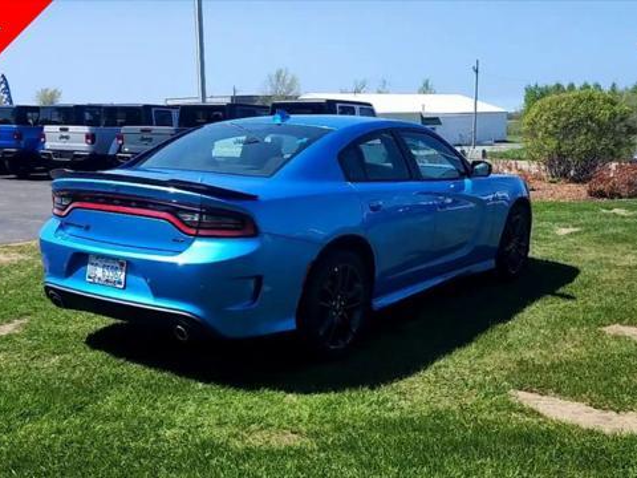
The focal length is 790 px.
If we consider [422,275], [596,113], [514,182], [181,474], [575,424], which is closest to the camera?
[181,474]

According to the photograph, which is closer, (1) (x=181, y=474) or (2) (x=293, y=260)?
(1) (x=181, y=474)

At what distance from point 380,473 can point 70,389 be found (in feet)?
6.12

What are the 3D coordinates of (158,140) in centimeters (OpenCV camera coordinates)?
(-344, -213, 1685)

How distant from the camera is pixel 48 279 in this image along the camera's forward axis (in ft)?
15.8

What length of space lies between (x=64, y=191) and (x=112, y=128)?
14724 mm

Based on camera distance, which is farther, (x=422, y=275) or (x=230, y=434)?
(x=422, y=275)

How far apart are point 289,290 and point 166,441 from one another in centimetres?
118

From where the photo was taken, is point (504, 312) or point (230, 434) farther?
point (504, 312)

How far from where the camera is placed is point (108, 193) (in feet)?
14.8

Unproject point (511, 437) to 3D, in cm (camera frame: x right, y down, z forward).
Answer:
(91, 94, 378)

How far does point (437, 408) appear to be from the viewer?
13.7 ft

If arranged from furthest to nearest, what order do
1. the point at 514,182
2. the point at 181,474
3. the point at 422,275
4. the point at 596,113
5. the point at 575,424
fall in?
the point at 596,113, the point at 514,182, the point at 422,275, the point at 575,424, the point at 181,474

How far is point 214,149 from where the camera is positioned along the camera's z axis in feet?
17.5

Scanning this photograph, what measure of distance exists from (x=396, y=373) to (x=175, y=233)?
5.10 feet

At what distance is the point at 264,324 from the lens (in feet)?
14.4

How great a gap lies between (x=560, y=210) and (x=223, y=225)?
9.95 metres

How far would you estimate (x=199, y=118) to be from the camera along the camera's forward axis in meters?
17.7

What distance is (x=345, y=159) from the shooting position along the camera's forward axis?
5188 mm

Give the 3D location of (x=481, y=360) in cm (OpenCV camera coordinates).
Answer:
(101, 76, 497)

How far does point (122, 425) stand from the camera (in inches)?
150

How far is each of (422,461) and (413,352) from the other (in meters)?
1.68

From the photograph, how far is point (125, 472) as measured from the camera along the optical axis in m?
3.33
